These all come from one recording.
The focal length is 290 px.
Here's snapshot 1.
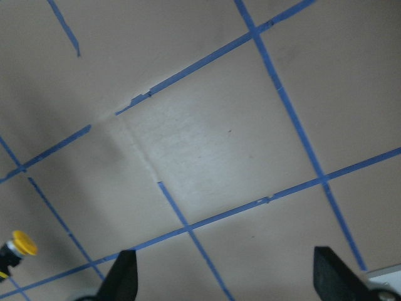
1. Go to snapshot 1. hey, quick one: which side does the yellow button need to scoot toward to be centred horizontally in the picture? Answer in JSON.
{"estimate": "right"}
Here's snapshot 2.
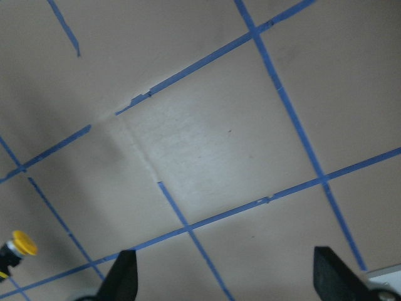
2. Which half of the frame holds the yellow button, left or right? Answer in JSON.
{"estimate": "left"}
